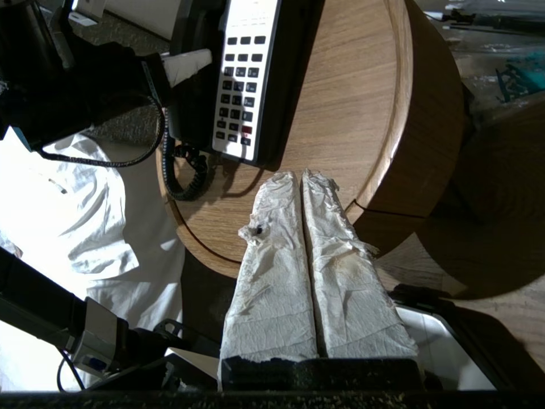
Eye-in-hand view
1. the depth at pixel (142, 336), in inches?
27.1 inches.
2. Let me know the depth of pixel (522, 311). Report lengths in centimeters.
73.3 centimeters.
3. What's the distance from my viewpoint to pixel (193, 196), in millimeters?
505 millimeters.
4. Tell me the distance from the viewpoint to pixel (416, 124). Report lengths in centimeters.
31.3 centimeters.
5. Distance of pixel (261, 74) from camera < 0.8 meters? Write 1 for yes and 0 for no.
1
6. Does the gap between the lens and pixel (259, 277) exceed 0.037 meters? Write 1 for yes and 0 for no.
1
